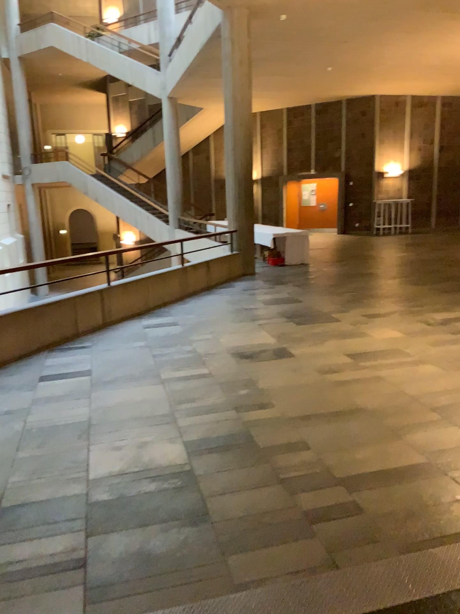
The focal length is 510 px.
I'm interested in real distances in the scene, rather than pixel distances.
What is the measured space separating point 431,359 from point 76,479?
3.29 meters

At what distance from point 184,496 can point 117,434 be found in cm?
89

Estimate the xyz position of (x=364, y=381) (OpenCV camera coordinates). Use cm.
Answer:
(112, 67, 423)

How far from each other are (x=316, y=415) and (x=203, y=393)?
0.95 metres

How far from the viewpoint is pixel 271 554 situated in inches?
89.3

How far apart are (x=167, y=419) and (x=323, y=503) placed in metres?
1.39

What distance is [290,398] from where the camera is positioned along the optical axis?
3.94m

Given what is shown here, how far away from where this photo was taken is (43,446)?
330 centimetres

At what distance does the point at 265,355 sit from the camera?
16.3 ft

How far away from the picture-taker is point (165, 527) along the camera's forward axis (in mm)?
2471

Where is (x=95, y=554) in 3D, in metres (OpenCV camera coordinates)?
(-0.60, 1.14, 2.30)

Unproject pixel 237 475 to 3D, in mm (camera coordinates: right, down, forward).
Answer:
(47, 996, 2908)

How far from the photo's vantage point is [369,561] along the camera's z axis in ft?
7.19

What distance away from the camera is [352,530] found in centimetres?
241

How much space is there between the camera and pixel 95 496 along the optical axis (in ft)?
8.97

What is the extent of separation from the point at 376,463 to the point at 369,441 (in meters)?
0.26

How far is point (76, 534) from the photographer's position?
2430 millimetres
